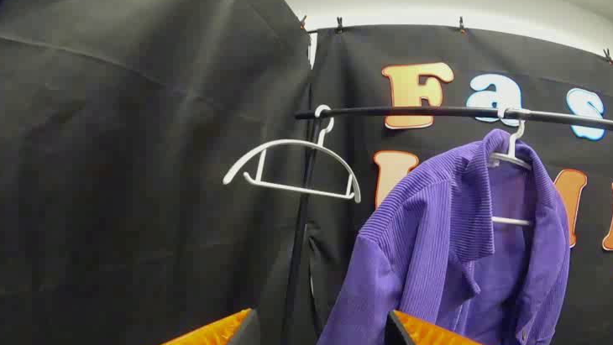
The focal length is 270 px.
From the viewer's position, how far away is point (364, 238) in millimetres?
249

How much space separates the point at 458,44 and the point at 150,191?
113.7cm

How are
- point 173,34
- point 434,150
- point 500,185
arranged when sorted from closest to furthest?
point 500,185 → point 173,34 → point 434,150

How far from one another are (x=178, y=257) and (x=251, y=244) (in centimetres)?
28.3

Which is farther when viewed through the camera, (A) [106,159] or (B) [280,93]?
(B) [280,93]

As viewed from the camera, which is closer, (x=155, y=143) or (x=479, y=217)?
(x=479, y=217)

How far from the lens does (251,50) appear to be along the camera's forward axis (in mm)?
683

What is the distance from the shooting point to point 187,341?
3.55 inches

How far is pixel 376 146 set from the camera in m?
0.926

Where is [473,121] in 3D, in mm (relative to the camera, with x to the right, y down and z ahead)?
(557, -207, 767)

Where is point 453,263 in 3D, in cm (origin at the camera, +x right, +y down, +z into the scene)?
(16.1, 11.4, 24.8)

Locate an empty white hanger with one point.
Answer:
[294, 167]

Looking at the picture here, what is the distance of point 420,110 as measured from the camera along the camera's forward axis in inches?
15.44

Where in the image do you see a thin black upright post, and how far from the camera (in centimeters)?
[294, 276], 48.5 centimeters

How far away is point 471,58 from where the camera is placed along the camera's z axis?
0.794 meters

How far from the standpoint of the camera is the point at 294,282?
484mm

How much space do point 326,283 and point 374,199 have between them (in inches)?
16.45

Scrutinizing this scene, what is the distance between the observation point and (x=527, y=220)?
28.1 centimetres

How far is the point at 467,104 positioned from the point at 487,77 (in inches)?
6.24

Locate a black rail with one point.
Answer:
(588, 122)

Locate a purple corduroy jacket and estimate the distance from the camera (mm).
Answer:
(453, 251), 251 mm
